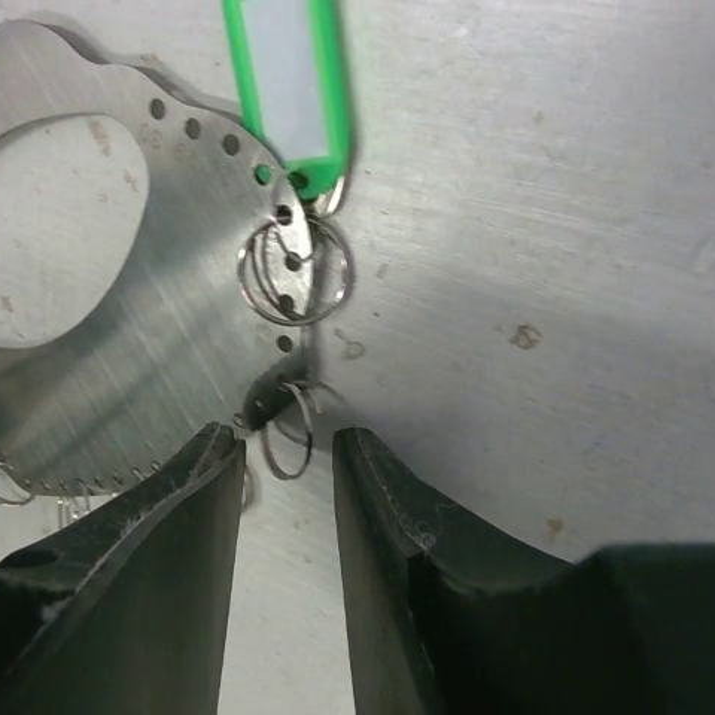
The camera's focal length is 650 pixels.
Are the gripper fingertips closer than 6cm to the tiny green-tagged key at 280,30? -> No.
